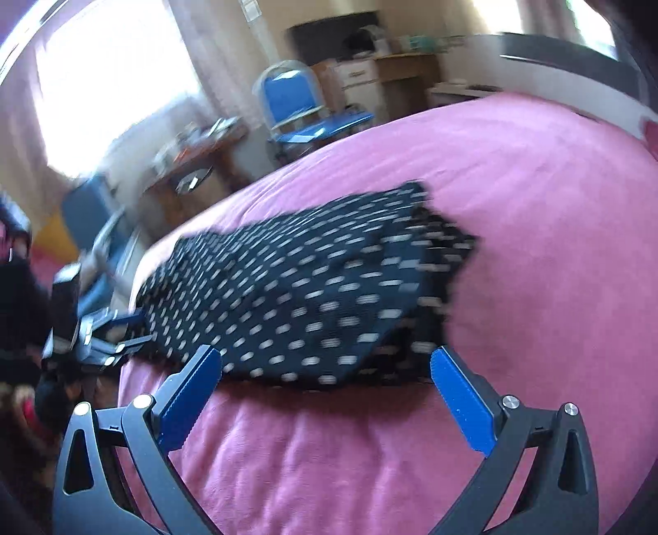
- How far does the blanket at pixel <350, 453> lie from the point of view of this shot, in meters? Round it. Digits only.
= 0.14
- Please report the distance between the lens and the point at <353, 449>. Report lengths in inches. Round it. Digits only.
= 5
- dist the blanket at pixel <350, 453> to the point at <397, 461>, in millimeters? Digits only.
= 32
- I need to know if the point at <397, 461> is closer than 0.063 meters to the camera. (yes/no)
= no
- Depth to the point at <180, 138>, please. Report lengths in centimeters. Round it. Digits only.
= 125
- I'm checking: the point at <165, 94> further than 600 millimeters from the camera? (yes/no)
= yes
